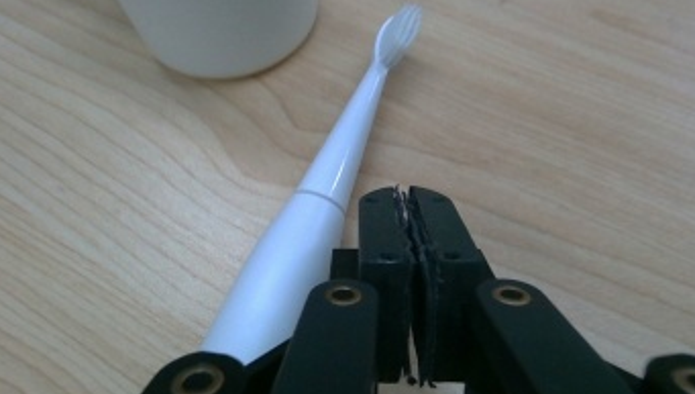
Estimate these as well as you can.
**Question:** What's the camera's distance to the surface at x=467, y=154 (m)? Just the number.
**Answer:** 0.145

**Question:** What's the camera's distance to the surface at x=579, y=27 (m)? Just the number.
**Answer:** 0.170

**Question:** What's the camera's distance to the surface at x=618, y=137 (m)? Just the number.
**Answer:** 0.143

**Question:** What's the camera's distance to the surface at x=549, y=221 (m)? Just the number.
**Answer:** 0.131

